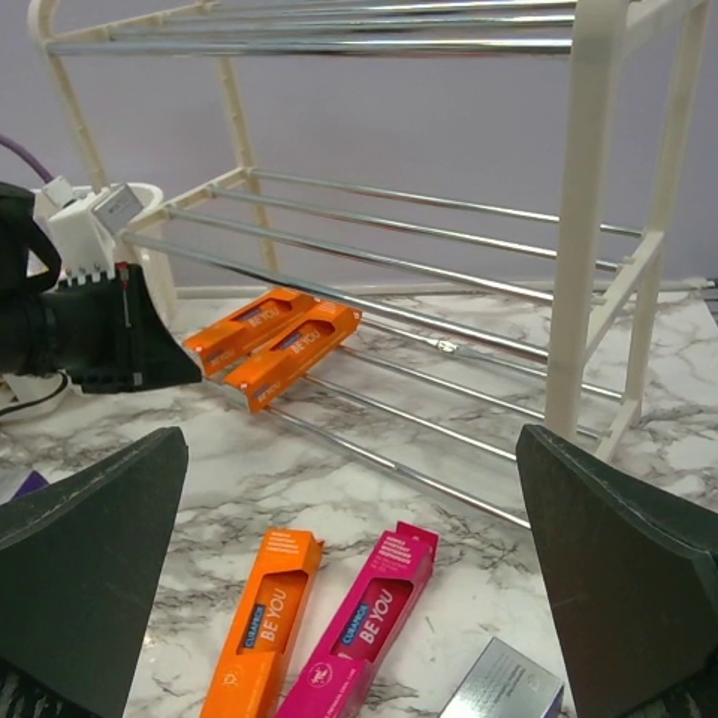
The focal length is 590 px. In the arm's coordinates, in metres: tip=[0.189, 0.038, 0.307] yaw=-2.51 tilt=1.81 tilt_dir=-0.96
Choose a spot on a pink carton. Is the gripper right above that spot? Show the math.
Pink carton: at (340, 672)
Spot straight below the gripper: below the image
Error right in the image ≈ -0.044 m
Error up in the image ≈ 0.072 m
Image right, in the arm's axes = (cos(yaw), sin(yaw)) = (cos(-2.51), sin(-2.51)) = (-0.807, -0.590)
Image up, in the arm's axes = (-sin(yaw), cos(yaw)) = (0.590, -0.807)
Move = error right · image right + error up · image up = -0.044 · (-0.807, -0.590) + 0.072 · (0.590, -0.807) = (0.078, -0.032) m
New position = tip + move = (0.189, 0.038) + (0.078, -0.032) = (0.267, 0.006) m
Distance to move = √(0.078² + (-0.032)²) = 0.084 m
Lined up (within 0.02 m)? 0.084 ≥ 0.02, so no
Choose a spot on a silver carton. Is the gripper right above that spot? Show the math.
Silver carton: at (506, 687)
Spot straight below the gripper: below the image
Error right in the image ≈ 0.055 m
Error up in the image ≈ 0.053 m
Image right, in the arm's axes = (cos(yaw), sin(yaw)) = (cos(-2.51), sin(-2.51)) = (-0.807, -0.590)
Image up, in the arm's axes = (-sin(yaw), cos(yaw)) = (0.590, -0.807)
Move = error right · image right + error up · image up = 0.055 · (-0.807, -0.590) + 0.053 · (0.590, -0.807) = (-0.013, -0.075) m
New position = tip + move = (0.189, 0.038) + (-0.013, -0.075) = (0.176, -0.037) m
Distance to move = √((-0.013)² + (-0.075)²) = 0.076 m
Lined up (within 0.02 m)? 0.076 ≥ 0.02, so no
